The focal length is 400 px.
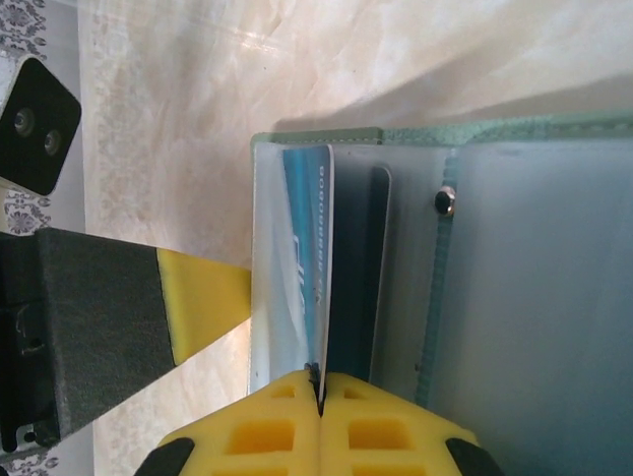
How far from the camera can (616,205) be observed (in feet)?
0.208

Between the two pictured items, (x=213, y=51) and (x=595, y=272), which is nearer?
(x=595, y=272)

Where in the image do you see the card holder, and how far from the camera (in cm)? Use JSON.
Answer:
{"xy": [532, 300], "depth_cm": 7.3}

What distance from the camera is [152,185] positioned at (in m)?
0.275

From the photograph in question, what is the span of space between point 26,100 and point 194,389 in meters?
0.156

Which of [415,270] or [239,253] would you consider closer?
[415,270]

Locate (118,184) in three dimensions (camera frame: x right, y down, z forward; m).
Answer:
(-0.181, -0.049, 0.365)

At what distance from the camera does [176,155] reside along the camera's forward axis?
23.6cm

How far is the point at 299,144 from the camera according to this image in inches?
5.13

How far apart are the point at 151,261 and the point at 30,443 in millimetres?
60

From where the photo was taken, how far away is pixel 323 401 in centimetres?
7.6

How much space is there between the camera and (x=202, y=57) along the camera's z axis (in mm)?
201

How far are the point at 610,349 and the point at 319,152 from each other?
0.070m

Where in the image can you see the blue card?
[305, 229]

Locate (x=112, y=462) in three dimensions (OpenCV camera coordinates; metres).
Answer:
(-0.216, 0.237, 0.417)

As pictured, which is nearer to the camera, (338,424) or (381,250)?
(338,424)

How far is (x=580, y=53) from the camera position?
0.224ft

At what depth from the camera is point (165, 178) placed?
0.252 metres
